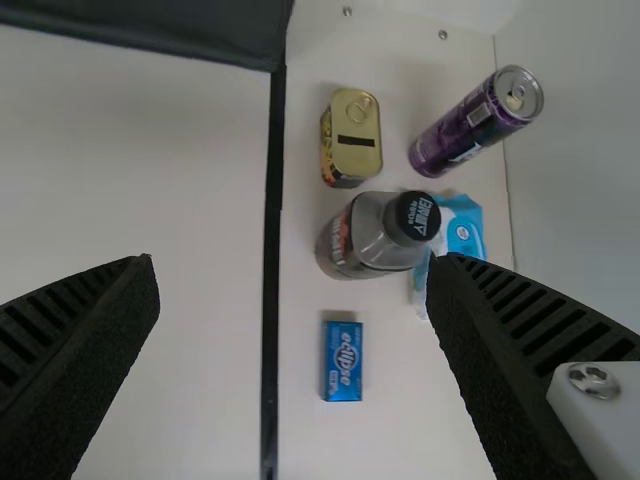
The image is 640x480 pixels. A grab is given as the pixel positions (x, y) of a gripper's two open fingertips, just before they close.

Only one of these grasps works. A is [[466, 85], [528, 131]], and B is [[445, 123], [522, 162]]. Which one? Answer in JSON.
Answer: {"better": "A", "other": "slips"}

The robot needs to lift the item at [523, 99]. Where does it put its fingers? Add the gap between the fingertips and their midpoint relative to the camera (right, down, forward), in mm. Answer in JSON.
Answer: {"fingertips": [[473, 75], [520, 141]], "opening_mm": 79, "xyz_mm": [173, -129, 383]}

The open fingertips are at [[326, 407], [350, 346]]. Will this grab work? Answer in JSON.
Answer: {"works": false, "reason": "finger_hits_object"}

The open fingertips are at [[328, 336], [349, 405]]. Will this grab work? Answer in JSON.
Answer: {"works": false, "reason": "finger_hits_object"}

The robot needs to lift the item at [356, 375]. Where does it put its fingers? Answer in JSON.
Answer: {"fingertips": [[312, 358], [364, 359]]}

